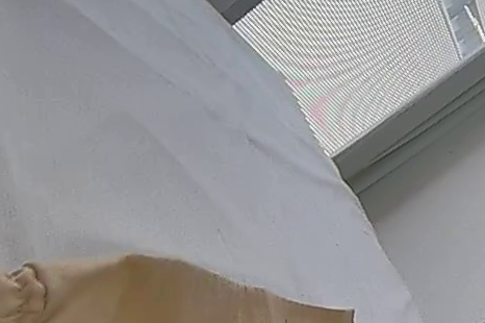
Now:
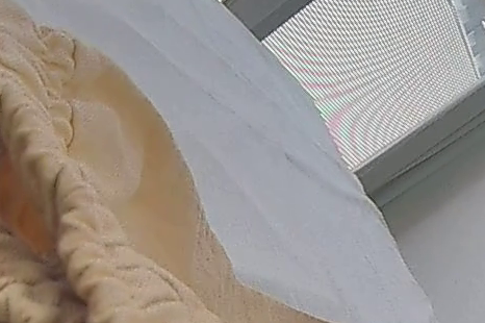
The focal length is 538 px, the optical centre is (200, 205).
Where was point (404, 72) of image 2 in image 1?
[383, 55]
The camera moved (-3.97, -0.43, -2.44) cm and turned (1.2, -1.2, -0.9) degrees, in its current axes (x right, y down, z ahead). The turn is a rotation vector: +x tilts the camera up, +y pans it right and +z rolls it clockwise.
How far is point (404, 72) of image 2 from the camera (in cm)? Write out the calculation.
Same point in image 1: (383, 55)
Lens distortion: too large to triangulate
Depth: about 184.3 cm
